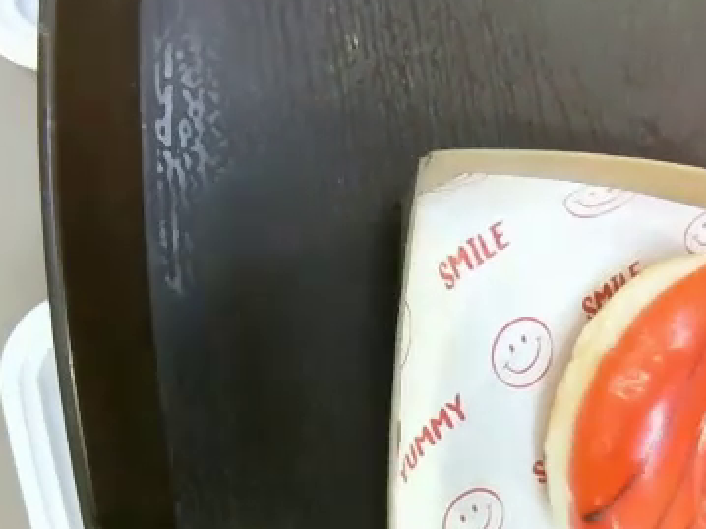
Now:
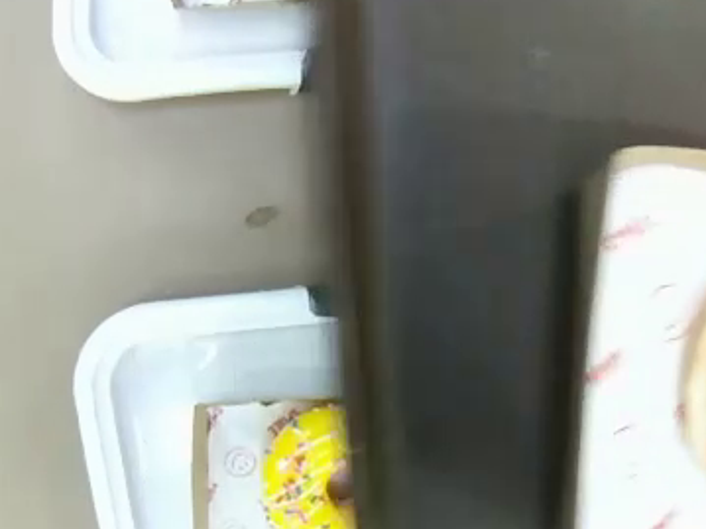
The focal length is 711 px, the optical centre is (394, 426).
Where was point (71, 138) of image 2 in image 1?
out of view
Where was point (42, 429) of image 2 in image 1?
out of view
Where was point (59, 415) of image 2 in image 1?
out of view
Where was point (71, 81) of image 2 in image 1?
out of view
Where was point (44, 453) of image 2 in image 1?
out of view
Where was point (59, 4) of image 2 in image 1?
out of view
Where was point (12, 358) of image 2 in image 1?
out of view
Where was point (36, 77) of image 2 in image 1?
out of view
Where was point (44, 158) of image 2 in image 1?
out of view
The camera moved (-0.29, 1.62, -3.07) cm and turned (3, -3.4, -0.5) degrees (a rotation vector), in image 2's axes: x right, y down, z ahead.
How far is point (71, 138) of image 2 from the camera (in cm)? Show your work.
Match in image 1: out of view, so can't triangulate
Estimated depth ≈ 33.2 cm
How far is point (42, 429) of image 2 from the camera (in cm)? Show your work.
Match in image 1: out of view, so can't triangulate
Estimated depth ≈ 37.0 cm
